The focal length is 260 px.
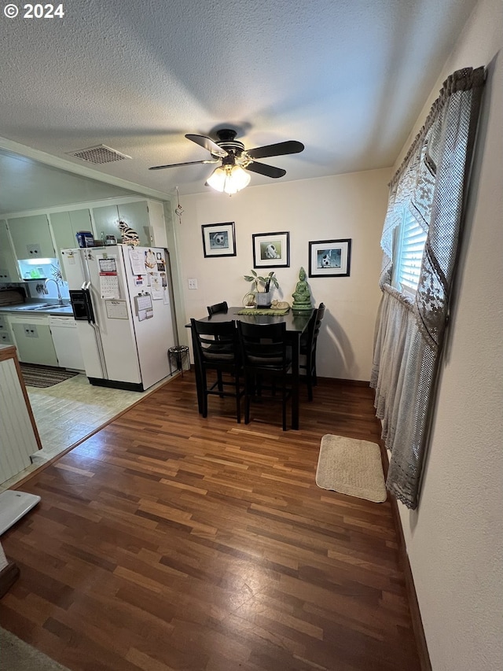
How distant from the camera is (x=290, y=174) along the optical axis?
273 centimetres

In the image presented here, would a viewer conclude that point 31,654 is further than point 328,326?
No

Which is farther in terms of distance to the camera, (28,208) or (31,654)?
(28,208)

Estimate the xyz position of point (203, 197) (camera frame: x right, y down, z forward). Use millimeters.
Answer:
(-606, -1752, 3293)

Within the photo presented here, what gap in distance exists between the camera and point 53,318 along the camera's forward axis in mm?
3711

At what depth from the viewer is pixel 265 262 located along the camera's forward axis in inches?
128

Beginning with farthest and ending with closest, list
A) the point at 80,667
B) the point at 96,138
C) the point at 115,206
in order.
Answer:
the point at 115,206, the point at 96,138, the point at 80,667

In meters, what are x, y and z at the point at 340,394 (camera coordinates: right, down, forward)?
(1.04, 0.69, 3.02)

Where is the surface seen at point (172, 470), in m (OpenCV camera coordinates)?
(-0.60, 1.03, 1.98)

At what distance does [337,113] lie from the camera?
163 centimetres

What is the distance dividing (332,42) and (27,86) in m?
1.45

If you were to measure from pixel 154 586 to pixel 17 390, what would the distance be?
5.48 feet

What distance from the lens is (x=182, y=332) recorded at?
387cm

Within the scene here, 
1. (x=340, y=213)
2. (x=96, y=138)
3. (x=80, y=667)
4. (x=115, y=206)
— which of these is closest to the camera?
(x=80, y=667)

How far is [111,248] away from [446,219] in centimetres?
297

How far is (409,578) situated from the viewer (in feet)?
3.99

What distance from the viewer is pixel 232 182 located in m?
1.86

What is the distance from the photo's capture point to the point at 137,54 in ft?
3.68

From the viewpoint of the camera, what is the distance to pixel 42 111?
1477 mm

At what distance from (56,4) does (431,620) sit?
8.43 feet

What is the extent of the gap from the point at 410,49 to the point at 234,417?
2740 mm

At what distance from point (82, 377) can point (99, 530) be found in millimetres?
2731

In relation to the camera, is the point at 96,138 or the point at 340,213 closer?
the point at 96,138
